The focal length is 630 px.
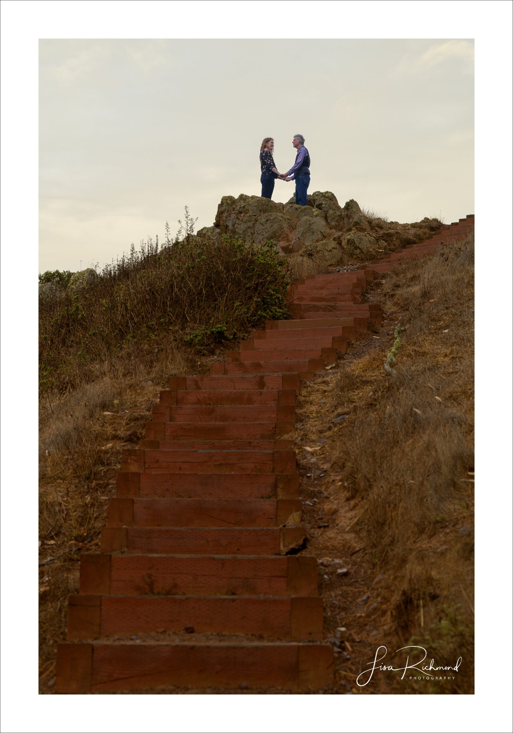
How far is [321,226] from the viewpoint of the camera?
15.7 meters

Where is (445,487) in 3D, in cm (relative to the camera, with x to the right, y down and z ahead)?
(139, 89, 467)

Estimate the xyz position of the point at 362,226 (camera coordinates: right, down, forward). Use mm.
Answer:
(2729, -3598, 16234)

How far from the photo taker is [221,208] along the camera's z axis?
56.1 ft

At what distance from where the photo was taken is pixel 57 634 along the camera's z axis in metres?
4.43

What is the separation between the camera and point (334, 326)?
905 cm

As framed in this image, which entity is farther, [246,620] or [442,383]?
[442,383]

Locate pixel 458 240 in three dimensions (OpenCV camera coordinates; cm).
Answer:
(416, -259, 1303)

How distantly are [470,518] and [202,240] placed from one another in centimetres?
910

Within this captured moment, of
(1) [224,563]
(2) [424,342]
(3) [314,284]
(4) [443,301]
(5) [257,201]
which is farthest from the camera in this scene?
(5) [257,201]

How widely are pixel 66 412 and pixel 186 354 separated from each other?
7.05 ft

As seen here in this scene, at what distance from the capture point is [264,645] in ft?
12.9

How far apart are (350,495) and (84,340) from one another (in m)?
6.26

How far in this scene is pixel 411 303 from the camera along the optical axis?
1009 centimetres

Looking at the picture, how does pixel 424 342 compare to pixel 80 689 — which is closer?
pixel 80 689

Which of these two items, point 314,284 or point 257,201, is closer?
point 314,284

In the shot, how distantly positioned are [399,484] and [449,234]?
11.1 m

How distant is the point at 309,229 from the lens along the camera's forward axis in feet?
51.3

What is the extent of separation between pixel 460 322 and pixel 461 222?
27.8ft

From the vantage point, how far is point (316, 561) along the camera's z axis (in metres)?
4.63

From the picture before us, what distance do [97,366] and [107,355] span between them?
0.54 metres

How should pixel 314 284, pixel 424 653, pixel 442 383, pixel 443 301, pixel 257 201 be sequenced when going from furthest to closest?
pixel 257 201, pixel 314 284, pixel 443 301, pixel 442 383, pixel 424 653

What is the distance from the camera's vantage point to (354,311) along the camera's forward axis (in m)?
9.94
